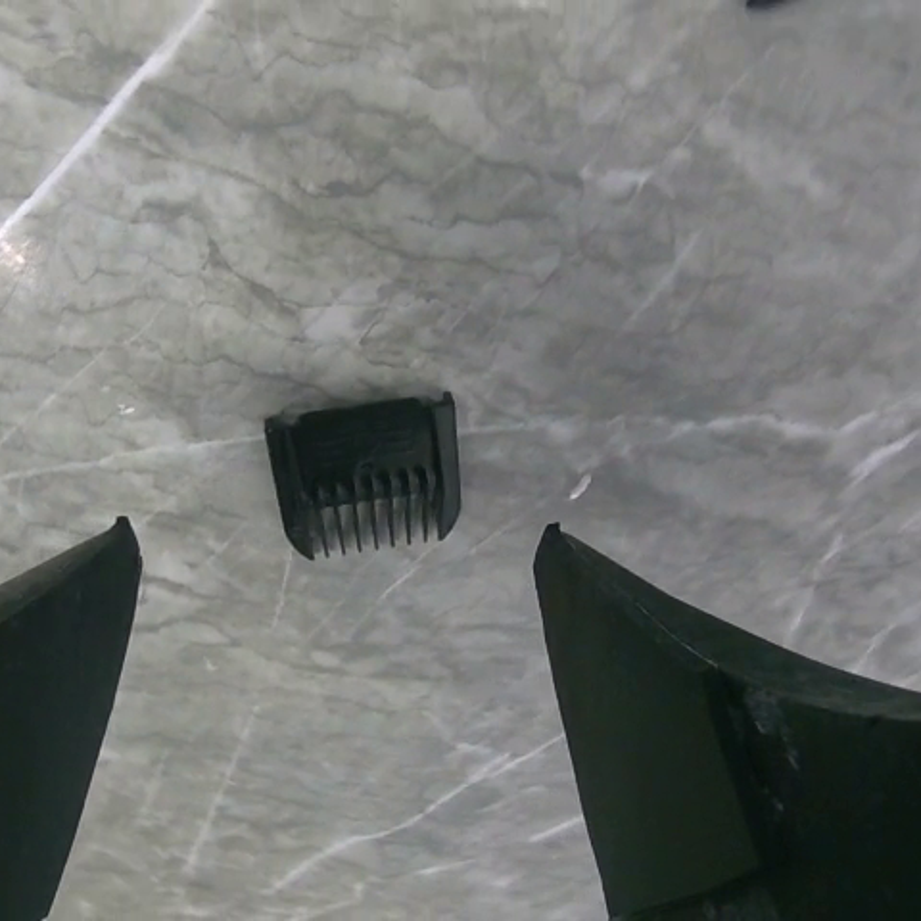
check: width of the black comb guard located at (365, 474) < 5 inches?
Yes.
